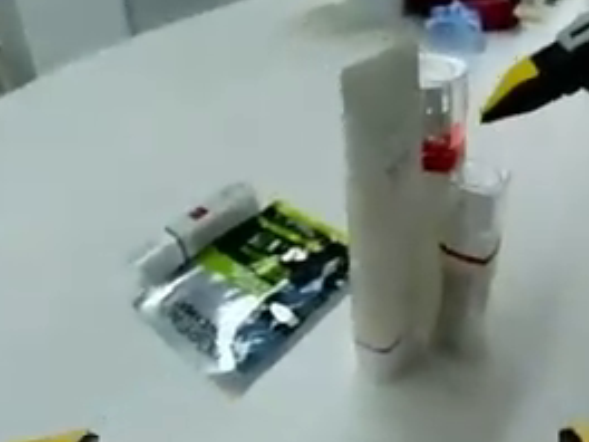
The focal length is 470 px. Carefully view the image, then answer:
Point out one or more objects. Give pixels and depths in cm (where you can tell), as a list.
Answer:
- red band [440,155]
- tall white tube [380,204]: 18.8 cm
- short white bottle [471,253]: 22.4 cm
- small white tube [195,231]: 36.4 cm

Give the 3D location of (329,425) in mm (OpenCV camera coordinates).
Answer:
(19, 113, 246)

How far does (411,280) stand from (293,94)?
462 millimetres

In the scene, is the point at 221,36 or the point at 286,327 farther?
the point at 221,36

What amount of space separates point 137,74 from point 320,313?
0.68 metres

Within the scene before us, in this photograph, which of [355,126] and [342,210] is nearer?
[355,126]

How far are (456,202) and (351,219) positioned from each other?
5.7 centimetres

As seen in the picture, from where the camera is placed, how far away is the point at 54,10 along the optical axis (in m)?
2.23

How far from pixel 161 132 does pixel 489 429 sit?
50.1 centimetres

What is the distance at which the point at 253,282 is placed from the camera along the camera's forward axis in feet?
1.12

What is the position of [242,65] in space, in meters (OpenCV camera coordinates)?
(-0.090, -0.264, 0.775)

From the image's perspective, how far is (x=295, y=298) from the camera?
0.33 m

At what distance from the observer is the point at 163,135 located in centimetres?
57.3

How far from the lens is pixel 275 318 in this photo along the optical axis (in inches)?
12.29

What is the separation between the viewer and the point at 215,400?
266mm

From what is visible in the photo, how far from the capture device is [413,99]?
18.9 cm

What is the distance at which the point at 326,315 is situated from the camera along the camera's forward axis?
31.3 centimetres

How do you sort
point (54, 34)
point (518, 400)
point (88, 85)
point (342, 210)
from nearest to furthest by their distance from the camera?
1. point (518, 400)
2. point (342, 210)
3. point (88, 85)
4. point (54, 34)
